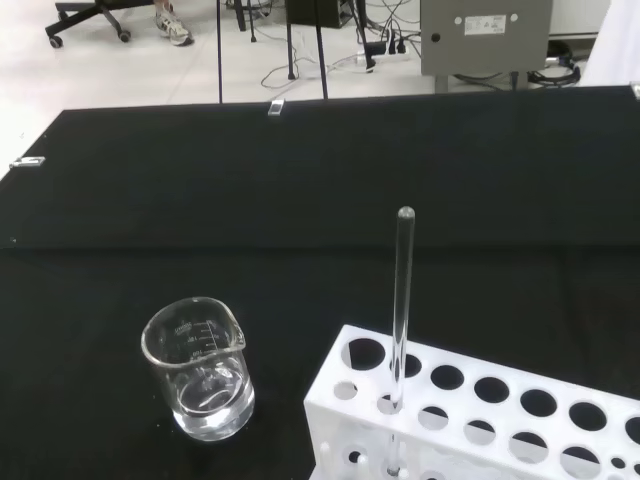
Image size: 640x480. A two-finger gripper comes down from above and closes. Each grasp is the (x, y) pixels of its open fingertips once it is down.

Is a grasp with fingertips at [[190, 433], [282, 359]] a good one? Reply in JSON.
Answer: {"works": false, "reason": "slips"}

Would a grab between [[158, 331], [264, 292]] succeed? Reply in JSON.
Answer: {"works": false, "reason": "slips"}

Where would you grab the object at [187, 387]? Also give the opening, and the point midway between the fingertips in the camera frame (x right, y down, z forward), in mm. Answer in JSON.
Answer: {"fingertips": [[139, 380], [253, 333]], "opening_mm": 89, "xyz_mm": [-95, 87, 464]}

